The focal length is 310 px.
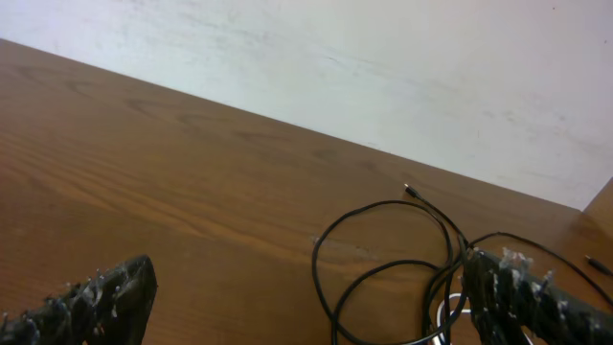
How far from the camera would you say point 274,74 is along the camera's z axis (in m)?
0.579

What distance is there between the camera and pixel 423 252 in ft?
1.263

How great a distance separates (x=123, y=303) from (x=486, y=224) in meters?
0.524

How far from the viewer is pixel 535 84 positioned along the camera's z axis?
1.761ft

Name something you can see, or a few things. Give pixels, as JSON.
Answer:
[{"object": "white cable", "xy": [439, 320]}]

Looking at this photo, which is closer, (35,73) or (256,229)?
(256,229)

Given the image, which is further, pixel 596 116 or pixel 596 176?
pixel 596 176

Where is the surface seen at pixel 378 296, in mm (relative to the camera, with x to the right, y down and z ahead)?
(75, 125, 309)

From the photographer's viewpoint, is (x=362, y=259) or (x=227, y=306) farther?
(x=362, y=259)

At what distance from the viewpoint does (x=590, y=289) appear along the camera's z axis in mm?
406

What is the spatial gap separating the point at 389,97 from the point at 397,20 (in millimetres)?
129

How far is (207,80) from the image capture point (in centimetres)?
60.1

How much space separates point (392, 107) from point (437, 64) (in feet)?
0.342

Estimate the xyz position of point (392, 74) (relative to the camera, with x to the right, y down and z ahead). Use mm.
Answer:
(158, -173, 555)

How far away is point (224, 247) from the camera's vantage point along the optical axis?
1.027ft

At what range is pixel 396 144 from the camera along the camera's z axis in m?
0.618

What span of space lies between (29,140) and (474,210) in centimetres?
64.0

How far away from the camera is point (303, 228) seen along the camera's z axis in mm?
367
